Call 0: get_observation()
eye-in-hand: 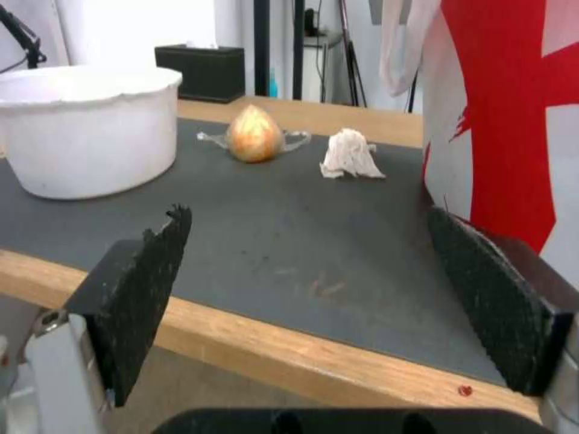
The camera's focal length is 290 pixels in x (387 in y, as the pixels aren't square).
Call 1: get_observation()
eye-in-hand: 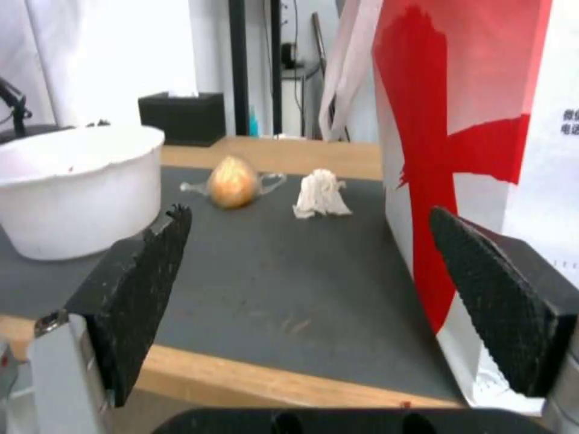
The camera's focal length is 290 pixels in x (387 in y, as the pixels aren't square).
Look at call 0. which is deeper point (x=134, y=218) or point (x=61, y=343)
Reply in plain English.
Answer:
Given point (x=134, y=218) and point (x=61, y=343), the farther one from the lens is point (x=134, y=218).
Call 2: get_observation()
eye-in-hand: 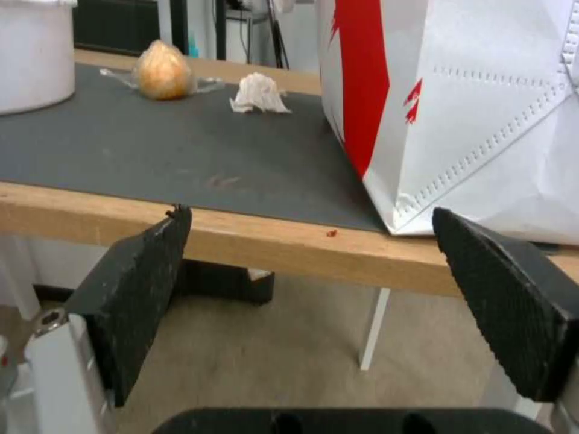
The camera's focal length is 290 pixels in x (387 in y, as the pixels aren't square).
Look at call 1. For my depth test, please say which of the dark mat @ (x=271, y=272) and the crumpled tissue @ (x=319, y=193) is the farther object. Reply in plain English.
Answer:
Comparing the dark mat @ (x=271, y=272) with the crumpled tissue @ (x=319, y=193), the object at greater depth is the crumpled tissue.
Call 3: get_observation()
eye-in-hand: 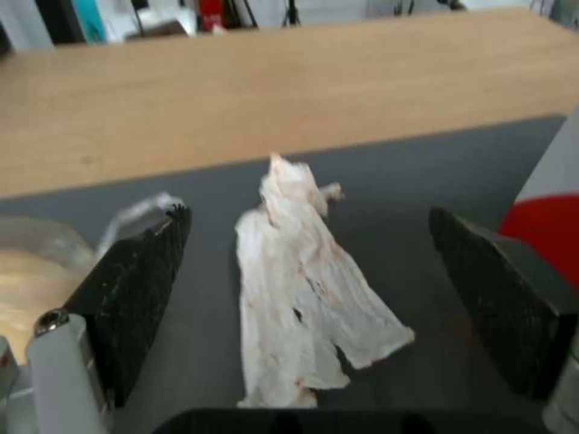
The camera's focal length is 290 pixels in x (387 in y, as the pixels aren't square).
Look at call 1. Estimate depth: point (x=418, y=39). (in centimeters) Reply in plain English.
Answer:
Point (x=418, y=39) is at a depth of 23.3 centimeters.
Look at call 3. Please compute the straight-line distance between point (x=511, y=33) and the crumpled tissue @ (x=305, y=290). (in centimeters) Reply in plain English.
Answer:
Going straight from point (x=511, y=33) to the crumpled tissue @ (x=305, y=290) covers 51.5 centimeters.
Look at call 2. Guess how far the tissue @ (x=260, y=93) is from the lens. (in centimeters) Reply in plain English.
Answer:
From the lens, the tissue @ (x=260, y=93) is about 51.1 centimeters away.
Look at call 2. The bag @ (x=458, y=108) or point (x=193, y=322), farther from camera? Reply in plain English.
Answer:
Of the bag @ (x=458, y=108) and point (x=193, y=322), the camera is farther from point (x=193, y=322).
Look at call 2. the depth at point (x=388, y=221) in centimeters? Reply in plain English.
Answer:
Relative to the camera, point (x=388, y=221) sits at a depth of 24.6 centimeters.
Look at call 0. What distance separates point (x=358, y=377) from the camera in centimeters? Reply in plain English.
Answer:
The scene depth at point (x=358, y=377) is 20.5 centimeters.
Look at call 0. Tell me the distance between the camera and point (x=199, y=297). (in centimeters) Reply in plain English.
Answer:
The photo places point (x=199, y=297) at a depth of 25.6 centimeters.
